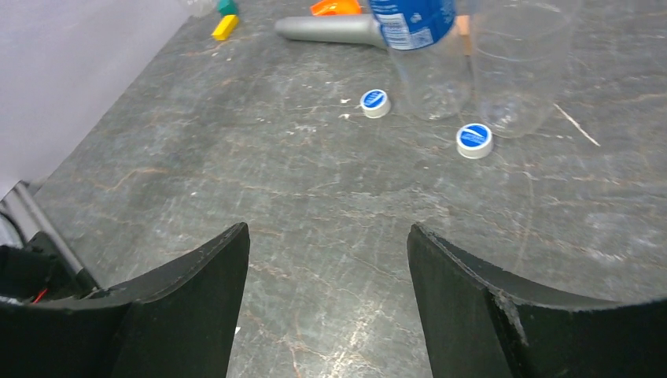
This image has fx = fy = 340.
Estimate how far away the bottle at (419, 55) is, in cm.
27.3
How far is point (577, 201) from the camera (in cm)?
26.1
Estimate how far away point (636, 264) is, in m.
0.230
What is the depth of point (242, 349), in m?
0.313
